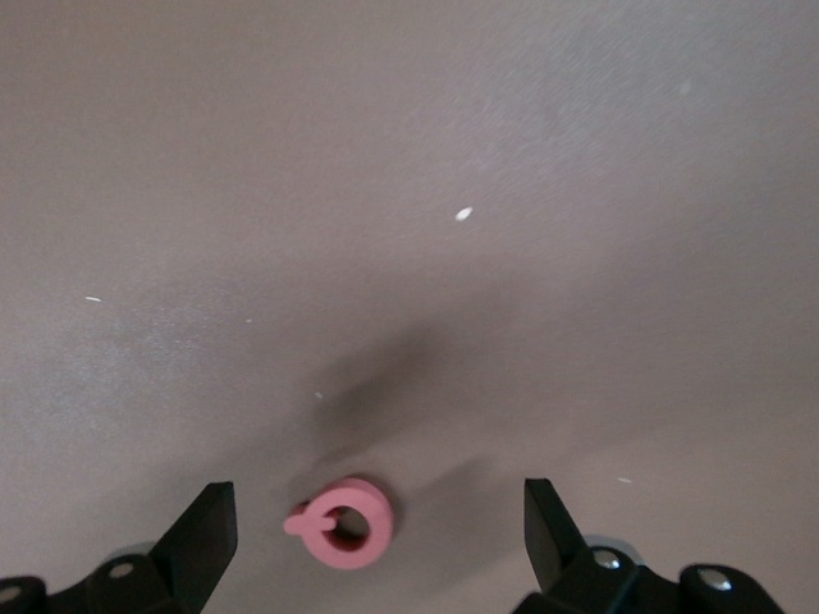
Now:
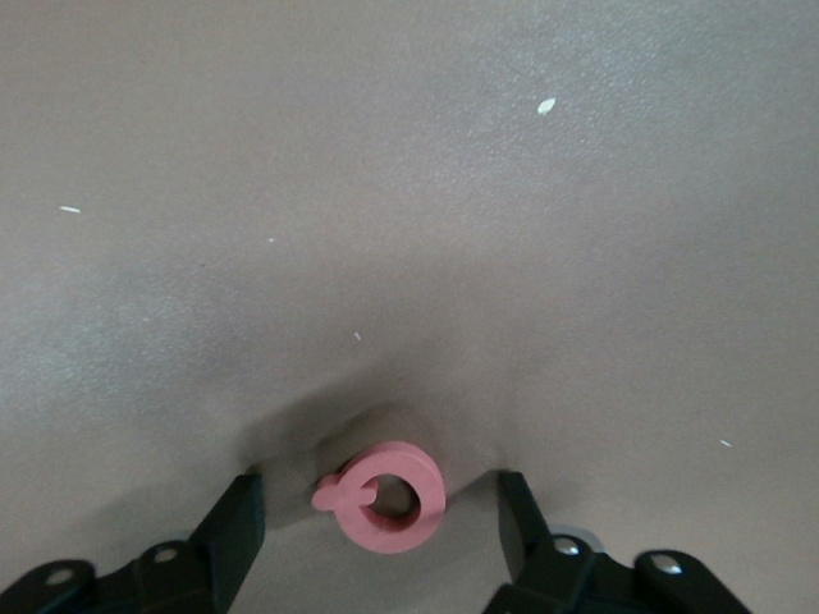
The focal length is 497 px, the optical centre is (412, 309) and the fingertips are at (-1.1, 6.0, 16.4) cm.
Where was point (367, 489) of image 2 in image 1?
[328, 518]
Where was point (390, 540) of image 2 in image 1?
[349, 558]
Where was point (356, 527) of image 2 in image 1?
[319, 548]
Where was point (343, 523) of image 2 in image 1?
[309, 545]
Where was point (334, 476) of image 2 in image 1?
[301, 506]
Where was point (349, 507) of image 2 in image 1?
[314, 532]
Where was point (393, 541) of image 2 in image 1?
[351, 559]
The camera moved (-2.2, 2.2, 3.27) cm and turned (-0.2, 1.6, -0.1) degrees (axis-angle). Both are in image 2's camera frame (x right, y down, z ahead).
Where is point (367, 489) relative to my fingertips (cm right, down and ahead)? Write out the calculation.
In image 1: (328, 518)
Lens distortion: small
Corrected for the turn = (328, 518) rotated by (0.2, -1.6, 0.1) degrees = (313, 517)
Shift in x = 313 - 367 = -54 px
Pixels from centre = 313 - 412 = -99 px
Depth = (focal length * move right - pixels from centre * move ahead) / shift = (497 * (-2.2) - (-99) * 3.27) / (-54) = (-1093.4 - (-323.73)) / (-54) = -769.67 / (-54) = 14.3 cm
Right of the camera = (x - centre x) * depth / focal length = (367 - 412) * 14.3 / 497 = -1.3 cm
Down from the camera = (y - centre y) * depth / focal length = (489 - 309) * 14.3 / 497 = 5.2 cm
From the fingertips = (right, down, depth) - fingertips = (-1.3, 5.2, 14.3) - (-1.1, 6.0, 16.4) = (-0.2, -0.8, -2.1) cm
Would the fingertips close on that exact spot? maybe
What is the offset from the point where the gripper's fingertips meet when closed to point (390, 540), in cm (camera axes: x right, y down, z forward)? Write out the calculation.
In image 1: (349, 558)
Lens distortion: small
Corrected for the turn = (349, 558) rotated by (0.2, -1.6, 0.1) degrees = (335, 557)
Shift in x = 335 - 390 = -55 px
Pixels from centre = 335 - 412 = -77 px
Depth = (focal length * move right - pixels from centre * move ahead) / shift = (497 * (-2.2) - (-77) * 3.27) / (-55) = (-1093.4 - (-251.79)) / (-55) = -841.61 / (-55) = 15.3 cm
Right of the camera = (x - centre x) * depth / focal length = (390 - 412) * 15.3 / 497 = -0.7 cm
Down from the camera = (y - centre y) * depth / focal length = (540 - 309) * 15.3 / 497 = 7.1 cm
From the fingertips = (right, down, depth) - fingertips = (-0.7, 7.1, 15.3) - (-1.1, 6.0, 16.4) = (0.4, 1.1, -1.1) cm
Would the fingertips close on that exact spot? maybe
